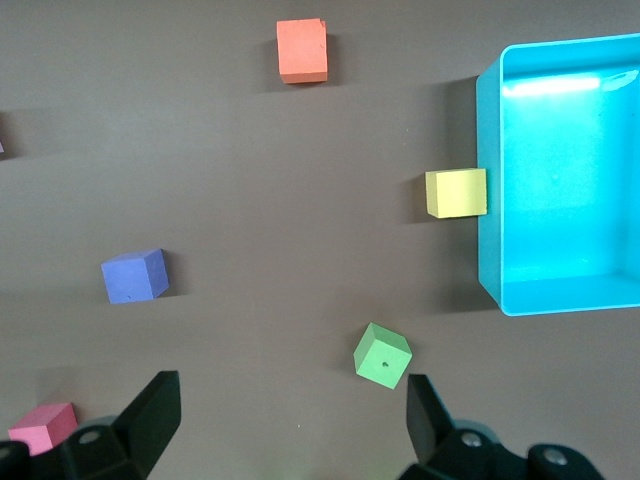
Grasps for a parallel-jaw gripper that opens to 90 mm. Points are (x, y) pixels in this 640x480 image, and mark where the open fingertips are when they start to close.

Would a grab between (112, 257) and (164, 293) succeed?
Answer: Yes

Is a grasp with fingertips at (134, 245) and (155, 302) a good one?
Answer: Yes

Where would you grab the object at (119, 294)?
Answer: [[124, 247], [152, 302]]

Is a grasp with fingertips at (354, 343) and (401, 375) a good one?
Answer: Yes

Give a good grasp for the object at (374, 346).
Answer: [[352, 362], [408, 340]]

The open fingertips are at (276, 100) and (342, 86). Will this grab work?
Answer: No

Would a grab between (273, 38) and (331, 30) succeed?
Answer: Yes

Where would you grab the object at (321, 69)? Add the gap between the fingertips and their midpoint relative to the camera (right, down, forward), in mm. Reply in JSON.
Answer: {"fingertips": [[272, 55], [334, 53]], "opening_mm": 79, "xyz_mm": [-25, -241, 496]}

